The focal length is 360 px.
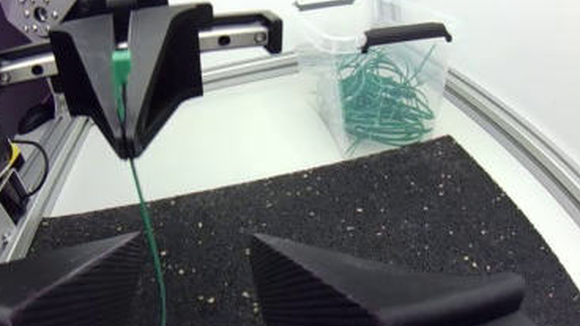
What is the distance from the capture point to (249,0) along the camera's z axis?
2.262 feet

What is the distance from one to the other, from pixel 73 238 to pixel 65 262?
37.7 cm

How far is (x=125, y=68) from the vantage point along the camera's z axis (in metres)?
0.09

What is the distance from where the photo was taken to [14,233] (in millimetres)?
347

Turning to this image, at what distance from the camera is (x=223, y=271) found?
33.2 centimetres

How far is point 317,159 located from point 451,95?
290 mm

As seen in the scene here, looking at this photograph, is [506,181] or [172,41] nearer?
[172,41]

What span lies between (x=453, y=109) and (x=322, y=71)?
0.26 m

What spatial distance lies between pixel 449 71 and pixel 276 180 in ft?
1.31

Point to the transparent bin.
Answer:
(374, 48)

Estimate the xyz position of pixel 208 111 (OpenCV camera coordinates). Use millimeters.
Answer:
(-149, -97, 647)

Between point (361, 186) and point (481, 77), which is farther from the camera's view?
point (481, 77)

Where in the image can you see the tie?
[163,307]

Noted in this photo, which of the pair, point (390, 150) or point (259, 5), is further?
point (259, 5)

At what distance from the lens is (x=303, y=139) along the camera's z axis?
0.54 meters

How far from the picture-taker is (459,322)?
5.3cm

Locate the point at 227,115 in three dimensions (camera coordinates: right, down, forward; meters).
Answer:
(-0.109, -0.084, 0.624)

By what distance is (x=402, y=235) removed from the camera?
1.150 feet

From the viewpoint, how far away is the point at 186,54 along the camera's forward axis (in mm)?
158
